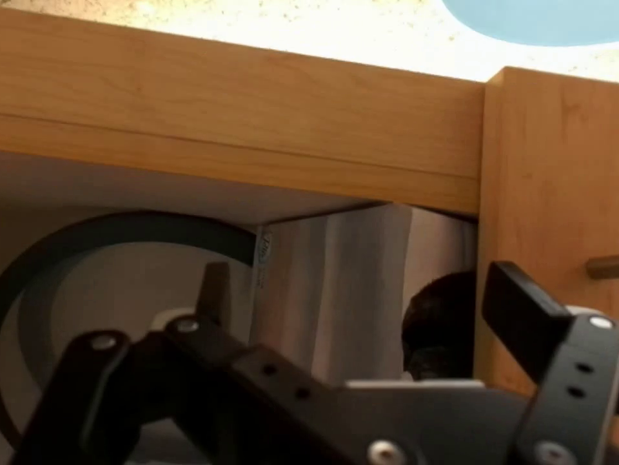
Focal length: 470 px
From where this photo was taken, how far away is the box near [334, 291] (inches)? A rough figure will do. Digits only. 10
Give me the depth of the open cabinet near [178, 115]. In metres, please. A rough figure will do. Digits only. 0.21
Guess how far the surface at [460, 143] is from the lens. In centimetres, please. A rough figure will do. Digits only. 23
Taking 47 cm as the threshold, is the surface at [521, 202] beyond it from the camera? no
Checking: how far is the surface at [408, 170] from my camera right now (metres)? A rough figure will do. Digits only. 0.22
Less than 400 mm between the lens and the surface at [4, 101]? yes
